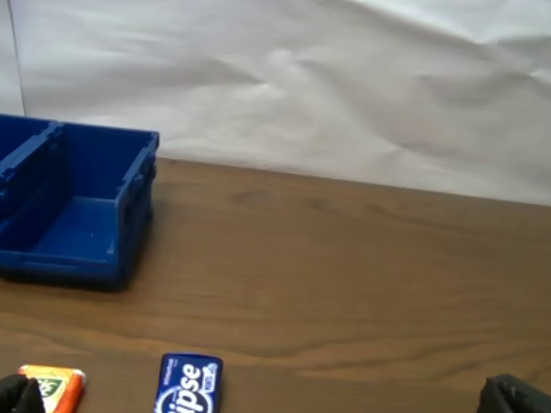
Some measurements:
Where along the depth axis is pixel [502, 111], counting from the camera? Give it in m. 0.57 m.
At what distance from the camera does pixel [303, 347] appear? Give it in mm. Around 345 mm.
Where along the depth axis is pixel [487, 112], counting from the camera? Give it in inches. It's roughly 22 in from the lens.
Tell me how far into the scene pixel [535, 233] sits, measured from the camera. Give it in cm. The camera is 58 cm from pixel [535, 233].
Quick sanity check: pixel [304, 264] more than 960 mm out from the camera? no
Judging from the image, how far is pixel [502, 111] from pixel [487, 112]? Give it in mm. It's about 19 mm.
